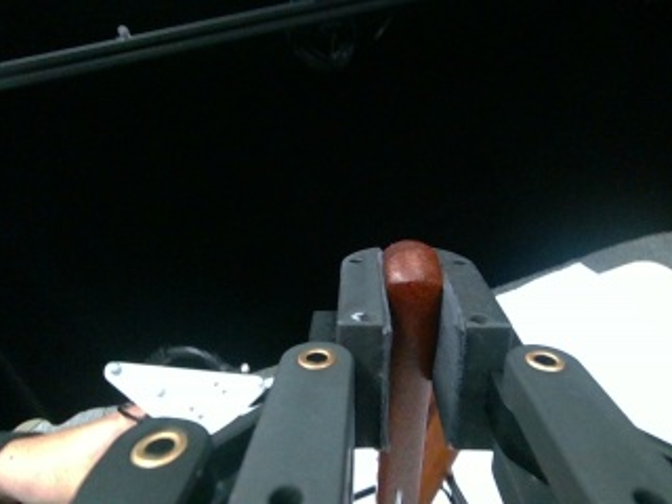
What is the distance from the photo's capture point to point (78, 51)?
0.753 m

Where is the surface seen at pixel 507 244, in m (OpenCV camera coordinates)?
(0.464, -0.020, 1.214)

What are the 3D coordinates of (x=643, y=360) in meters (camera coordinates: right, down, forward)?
(0.271, 0.095, 0.386)

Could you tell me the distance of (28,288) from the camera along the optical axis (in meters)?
0.963

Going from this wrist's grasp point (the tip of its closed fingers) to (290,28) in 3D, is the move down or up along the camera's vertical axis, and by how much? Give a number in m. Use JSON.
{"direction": "up", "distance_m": 0.409}

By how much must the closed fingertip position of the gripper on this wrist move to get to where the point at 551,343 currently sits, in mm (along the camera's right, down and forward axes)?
(192, 81, 315)

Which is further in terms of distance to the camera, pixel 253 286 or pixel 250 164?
pixel 253 286

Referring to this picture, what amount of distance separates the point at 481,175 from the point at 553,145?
0.675ft

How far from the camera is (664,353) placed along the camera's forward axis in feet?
1.269

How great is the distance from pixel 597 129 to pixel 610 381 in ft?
3.189

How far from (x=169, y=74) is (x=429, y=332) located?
0.889 meters

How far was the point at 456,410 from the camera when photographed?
80mm

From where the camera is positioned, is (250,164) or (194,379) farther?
(250,164)

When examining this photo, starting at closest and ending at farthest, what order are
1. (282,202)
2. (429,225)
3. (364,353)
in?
1. (364,353)
2. (282,202)
3. (429,225)

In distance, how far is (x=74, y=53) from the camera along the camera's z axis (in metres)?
0.753

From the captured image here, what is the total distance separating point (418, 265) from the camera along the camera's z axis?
0.303 feet

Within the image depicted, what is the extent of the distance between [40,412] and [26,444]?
36.86 inches

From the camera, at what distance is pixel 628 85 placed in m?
1.097

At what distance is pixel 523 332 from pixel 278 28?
0.656m

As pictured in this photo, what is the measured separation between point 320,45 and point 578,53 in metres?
0.616

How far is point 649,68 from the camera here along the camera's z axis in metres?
1.090

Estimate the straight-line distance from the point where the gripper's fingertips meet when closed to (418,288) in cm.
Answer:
2.2

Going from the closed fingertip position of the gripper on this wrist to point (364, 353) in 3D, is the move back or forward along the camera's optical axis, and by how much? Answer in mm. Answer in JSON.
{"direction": "back", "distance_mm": 35}

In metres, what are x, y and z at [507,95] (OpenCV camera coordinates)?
(0.395, -0.361, 1.030)

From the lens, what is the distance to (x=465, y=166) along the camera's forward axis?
3.543 feet

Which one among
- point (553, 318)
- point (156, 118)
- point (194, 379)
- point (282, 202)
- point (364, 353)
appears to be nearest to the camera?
point (364, 353)

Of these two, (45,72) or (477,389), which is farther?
(45,72)
